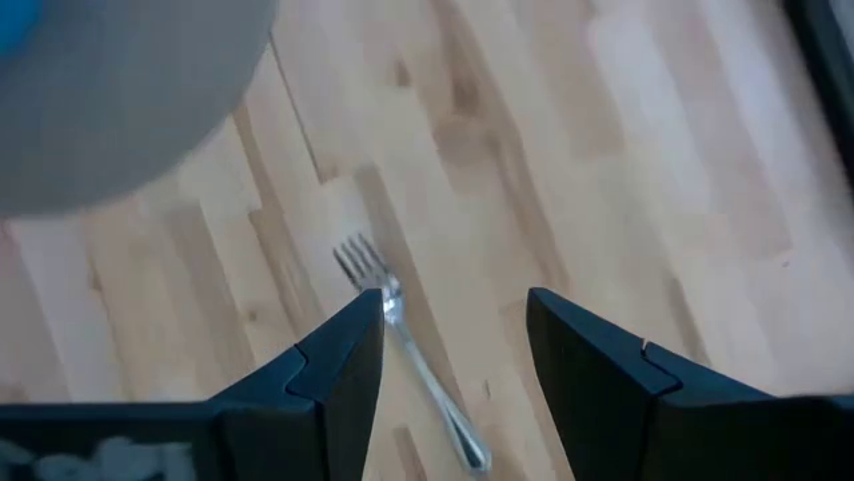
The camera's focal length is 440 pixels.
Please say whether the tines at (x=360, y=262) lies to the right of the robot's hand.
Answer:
No.
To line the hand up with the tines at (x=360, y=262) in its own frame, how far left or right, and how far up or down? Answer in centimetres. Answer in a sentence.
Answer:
The in-plane displacement from the gripper axis to the tines at (x=360, y=262) amounts to 5.6 cm to the left and 7.1 cm down.
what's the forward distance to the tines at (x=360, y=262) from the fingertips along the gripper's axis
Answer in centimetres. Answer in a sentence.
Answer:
The approach-axis offset between the TCP and the tines at (x=360, y=262) is 18.9 cm.
